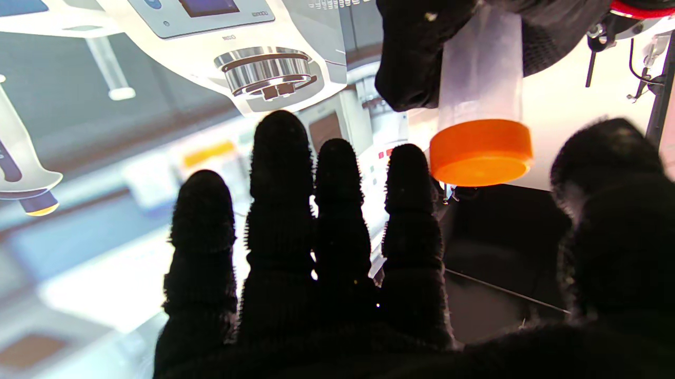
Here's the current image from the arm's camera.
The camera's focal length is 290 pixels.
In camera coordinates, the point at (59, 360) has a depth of 449 millimeters.
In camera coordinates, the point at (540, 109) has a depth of 3177 millimeters.
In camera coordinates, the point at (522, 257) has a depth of 3088 millimeters.
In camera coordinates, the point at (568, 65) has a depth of 2869 millimeters.
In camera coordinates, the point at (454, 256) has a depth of 3288 millimeters.
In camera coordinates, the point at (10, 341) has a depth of 405 millimeters.
